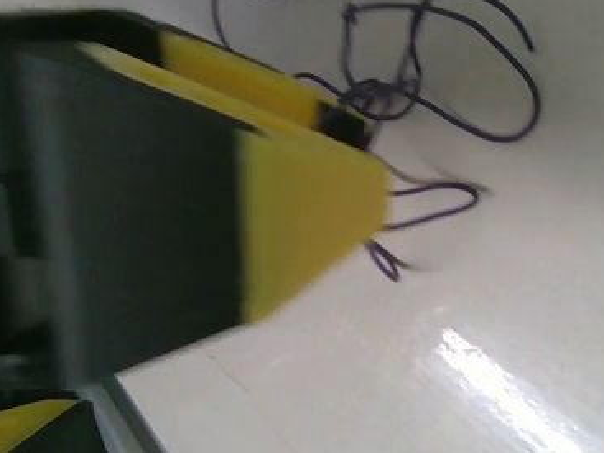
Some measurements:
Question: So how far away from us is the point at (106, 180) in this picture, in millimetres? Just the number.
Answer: 108

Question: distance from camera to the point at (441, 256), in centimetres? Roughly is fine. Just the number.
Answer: 20

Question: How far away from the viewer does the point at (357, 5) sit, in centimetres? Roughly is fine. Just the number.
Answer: 23

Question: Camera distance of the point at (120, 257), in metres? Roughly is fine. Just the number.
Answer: 0.11

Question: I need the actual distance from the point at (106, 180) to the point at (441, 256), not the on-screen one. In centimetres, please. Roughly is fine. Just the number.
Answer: 12

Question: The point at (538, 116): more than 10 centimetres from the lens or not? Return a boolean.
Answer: True

